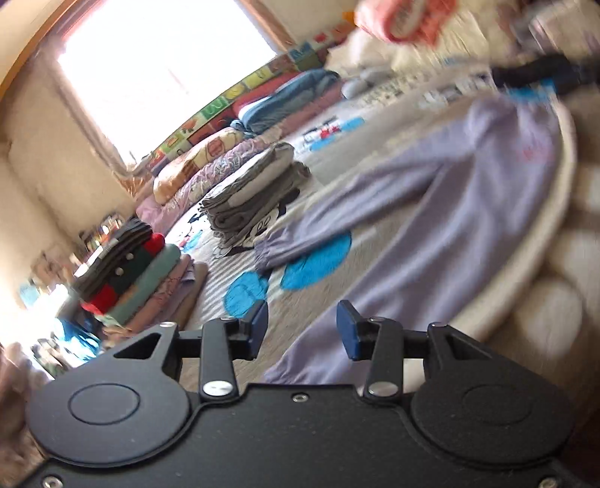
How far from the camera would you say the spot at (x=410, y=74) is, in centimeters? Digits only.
86.9
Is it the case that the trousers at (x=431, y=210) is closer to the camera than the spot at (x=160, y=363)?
nope
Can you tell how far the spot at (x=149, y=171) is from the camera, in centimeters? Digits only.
159.7
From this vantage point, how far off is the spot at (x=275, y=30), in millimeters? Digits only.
1472
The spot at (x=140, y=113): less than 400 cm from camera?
yep
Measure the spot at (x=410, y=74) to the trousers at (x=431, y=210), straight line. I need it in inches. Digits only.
35.1
